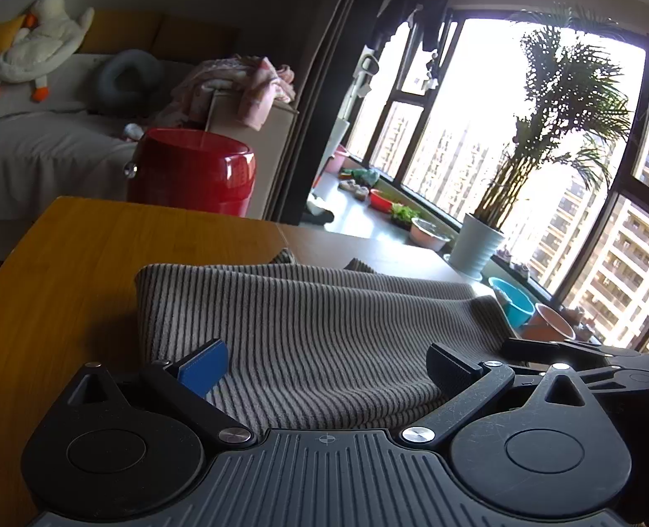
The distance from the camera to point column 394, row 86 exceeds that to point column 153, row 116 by 2287 millimeters.
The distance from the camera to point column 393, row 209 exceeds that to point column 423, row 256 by 2147 millimeters.
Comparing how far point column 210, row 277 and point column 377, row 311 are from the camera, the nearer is point column 210, row 277.
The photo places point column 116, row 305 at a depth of 174 millimeters.
